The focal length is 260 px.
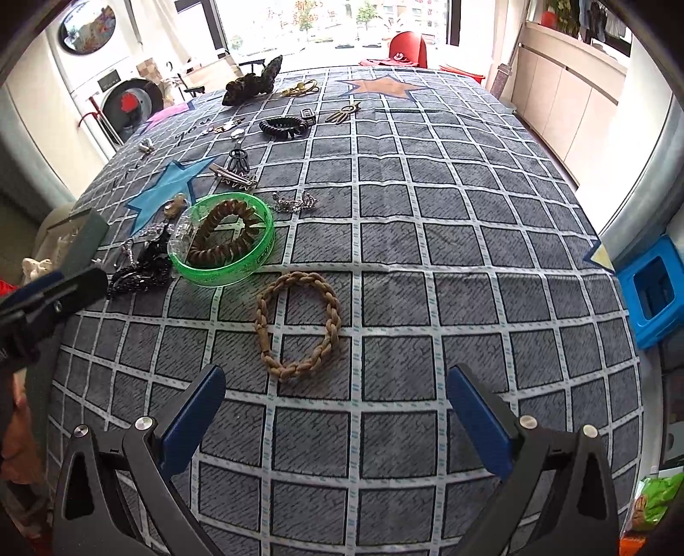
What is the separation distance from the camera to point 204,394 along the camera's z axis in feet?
0.282

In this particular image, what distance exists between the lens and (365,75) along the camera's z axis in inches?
13.77

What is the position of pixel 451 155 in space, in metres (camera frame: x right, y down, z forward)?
(0.110, -0.129, 0.206)

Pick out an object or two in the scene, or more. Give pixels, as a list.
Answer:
- braided tan bracelet [297, 319]

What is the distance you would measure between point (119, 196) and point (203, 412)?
1.139 ft

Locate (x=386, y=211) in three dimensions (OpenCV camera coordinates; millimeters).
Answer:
(36, -57, 176)

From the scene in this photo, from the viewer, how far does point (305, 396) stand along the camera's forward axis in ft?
0.408

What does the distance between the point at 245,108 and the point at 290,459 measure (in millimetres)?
432

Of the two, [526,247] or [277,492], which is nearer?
[277,492]

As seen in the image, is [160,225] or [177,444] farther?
[160,225]

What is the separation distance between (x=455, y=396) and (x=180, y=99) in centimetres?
229.8

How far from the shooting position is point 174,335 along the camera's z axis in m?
0.147

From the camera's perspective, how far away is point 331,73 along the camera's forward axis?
37.2cm

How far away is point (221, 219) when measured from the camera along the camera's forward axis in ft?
0.552

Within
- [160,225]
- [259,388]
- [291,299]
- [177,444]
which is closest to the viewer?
[177,444]

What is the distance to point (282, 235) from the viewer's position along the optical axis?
0.576ft

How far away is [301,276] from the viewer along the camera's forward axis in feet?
0.507

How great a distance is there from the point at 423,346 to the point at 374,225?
0.086 metres
